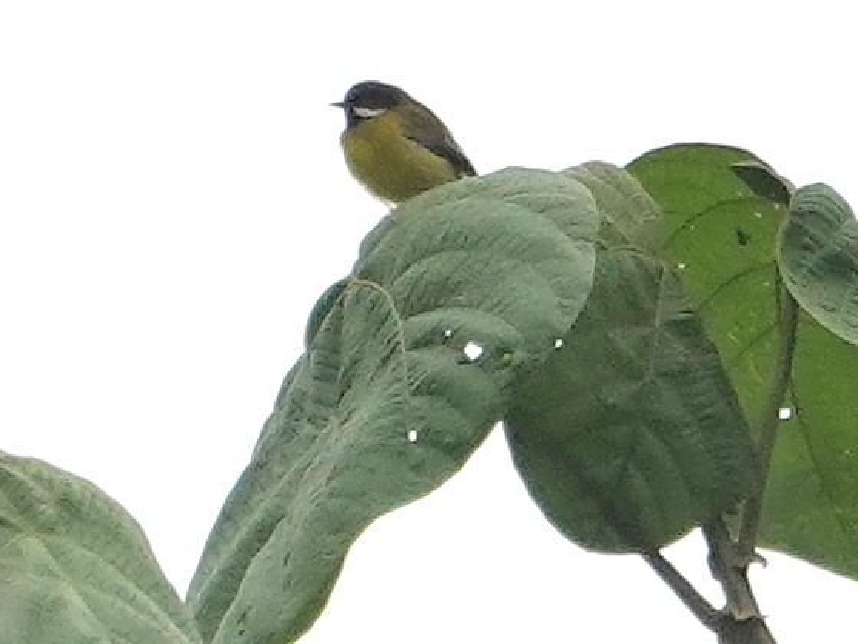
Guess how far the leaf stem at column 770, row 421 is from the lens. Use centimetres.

181.5

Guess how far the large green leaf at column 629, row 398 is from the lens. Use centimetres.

183.9

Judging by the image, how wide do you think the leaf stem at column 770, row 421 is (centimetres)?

0.9

